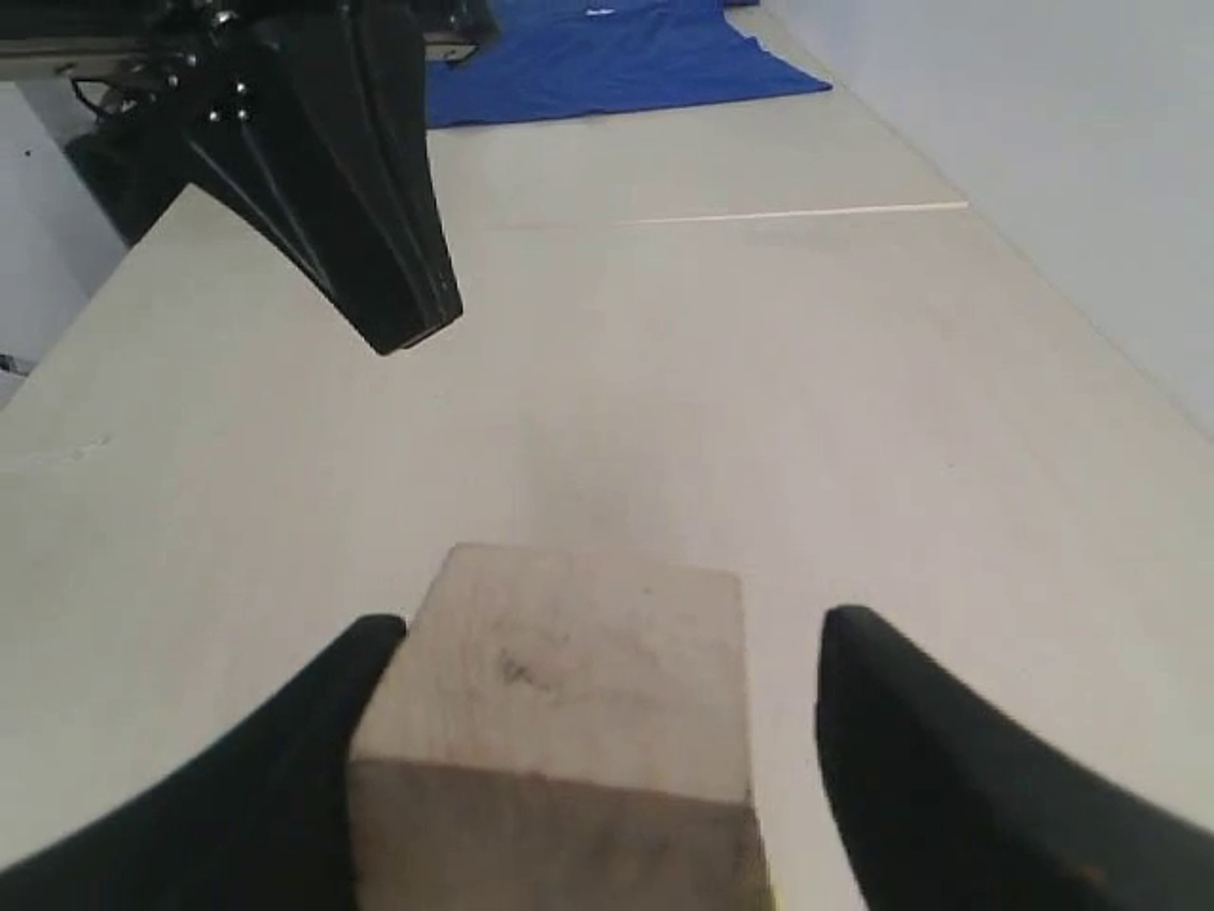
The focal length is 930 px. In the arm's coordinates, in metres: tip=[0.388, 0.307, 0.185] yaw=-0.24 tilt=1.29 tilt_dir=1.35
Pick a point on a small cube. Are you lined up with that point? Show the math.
Small cube: at (571, 686)
Spot straight below the gripper: (616, 682)
Gap right in the picture ≈ -0.005 m
Gap up in the picture ≈ -0.015 m
Picture right, in the arm's axes = (cos(yaw), sin(yaw)) = (cos(-0.24), sin(-0.24)) = (0.971, -0.238)
Picture up, in the arm's axes = (-sin(yaw), cos(yaw)) = (0.238, 0.971)
Move = gap right * picture right + gap up * picture up = -0.005 * (0.971, -0.238) + (-0.015) * (0.238, 0.971) = (-0.008, -0.013) m
New position = tip + move = (0.388, 0.307) + (-0.008, -0.013) = (0.380, 0.294) m
Length of the move = sqrt((-0.008)^2 + (-0.013)^2) = 0.015 m
Lined up (within 0.02 m)? 0.015 < 0.02, so yes
